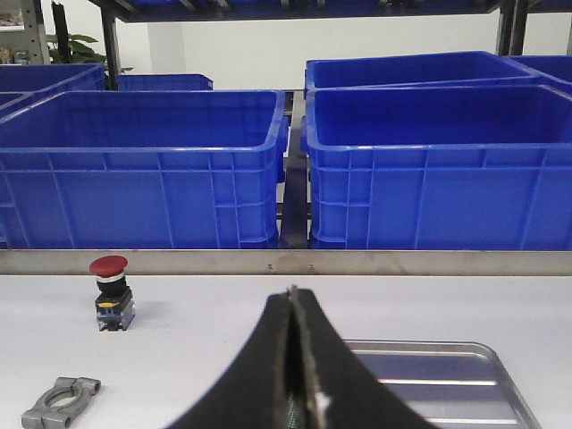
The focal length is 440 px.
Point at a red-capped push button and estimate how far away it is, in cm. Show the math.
Position in the image: (104, 267)
Endpoints: (89, 266), (125, 266)
Apparent size = 125 - 89 = 36 px
Actual size: about 3.6 cm
Depth = focal length * actual size / apparent size = 440 * 3.6 / 36 = 44.0 cm
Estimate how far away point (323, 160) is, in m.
0.54
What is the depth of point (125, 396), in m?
0.39
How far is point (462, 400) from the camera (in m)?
0.37
